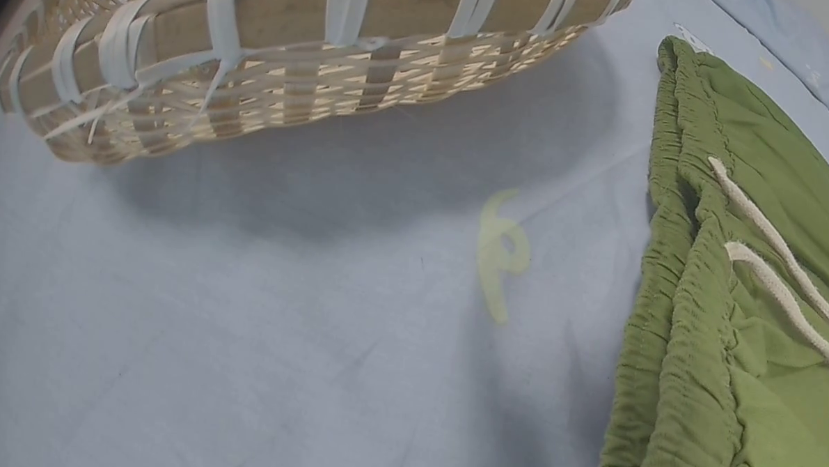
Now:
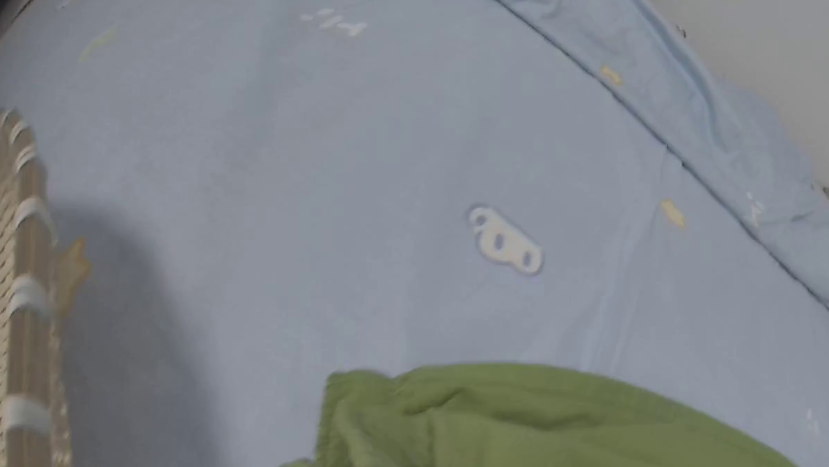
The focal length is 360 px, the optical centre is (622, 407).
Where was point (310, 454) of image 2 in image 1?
[649, 74]
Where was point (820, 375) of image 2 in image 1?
out of view
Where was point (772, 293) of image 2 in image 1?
out of view
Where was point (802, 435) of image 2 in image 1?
out of view
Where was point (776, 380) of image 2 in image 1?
out of view
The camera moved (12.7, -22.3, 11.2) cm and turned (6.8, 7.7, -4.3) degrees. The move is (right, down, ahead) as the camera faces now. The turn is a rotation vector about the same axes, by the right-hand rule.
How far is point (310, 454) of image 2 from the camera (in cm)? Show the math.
Same point in image 1: (649, 74)
Lens distortion: too large to triangulate
Estimated depth ≈ 11.1 cm
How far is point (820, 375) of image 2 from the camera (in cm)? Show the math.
Same point in image 1: out of view, so can't triangulate
Estimated depth ≈ 49.6 cm
